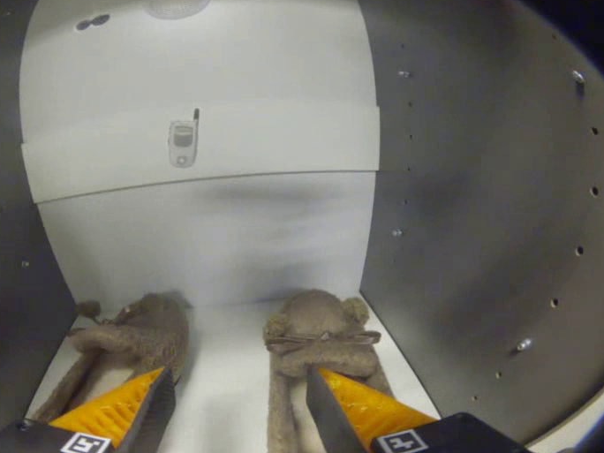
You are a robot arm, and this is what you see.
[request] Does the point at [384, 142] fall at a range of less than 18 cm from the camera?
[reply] No.
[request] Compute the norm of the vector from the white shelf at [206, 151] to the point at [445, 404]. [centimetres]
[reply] 30.5
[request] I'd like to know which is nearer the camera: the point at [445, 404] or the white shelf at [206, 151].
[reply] point at [445, 404]
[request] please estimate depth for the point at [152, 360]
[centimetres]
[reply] 15.5
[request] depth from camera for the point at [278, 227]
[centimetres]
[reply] 27.8
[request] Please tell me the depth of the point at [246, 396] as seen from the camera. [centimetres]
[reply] 18.4
